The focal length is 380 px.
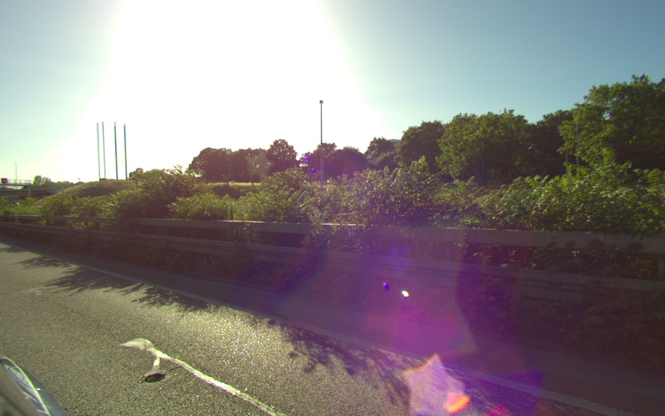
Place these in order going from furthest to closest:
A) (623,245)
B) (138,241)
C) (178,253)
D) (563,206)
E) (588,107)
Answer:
(588,107), (138,241), (178,253), (563,206), (623,245)

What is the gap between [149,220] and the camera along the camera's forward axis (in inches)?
407

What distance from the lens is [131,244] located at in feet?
35.0

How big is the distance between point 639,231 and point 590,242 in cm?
43

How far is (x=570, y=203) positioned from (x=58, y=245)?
54.6 feet

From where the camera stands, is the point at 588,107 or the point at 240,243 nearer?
the point at 240,243

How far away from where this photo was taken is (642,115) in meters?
43.5

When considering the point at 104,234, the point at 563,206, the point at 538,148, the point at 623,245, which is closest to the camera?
the point at 623,245

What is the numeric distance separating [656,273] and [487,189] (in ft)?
8.88

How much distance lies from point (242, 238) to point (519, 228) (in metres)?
5.63

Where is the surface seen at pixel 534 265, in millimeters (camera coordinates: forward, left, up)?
(4376, -2334, -640)

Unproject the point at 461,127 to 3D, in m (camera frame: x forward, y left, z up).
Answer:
(52.21, -17.98, 10.84)

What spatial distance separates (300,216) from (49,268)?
710 centimetres

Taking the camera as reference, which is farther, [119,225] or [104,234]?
[104,234]

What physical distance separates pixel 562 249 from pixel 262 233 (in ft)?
18.0

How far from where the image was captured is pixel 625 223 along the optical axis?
3.99 meters

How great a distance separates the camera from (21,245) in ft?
52.4

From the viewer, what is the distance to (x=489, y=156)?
48406mm

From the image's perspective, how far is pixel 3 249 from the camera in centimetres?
1444

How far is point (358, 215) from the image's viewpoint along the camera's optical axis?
23.1 ft

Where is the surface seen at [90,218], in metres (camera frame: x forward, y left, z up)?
(13.62, 8.78, -0.38)

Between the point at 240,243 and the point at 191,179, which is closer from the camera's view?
the point at 240,243

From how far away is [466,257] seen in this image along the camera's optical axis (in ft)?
18.5
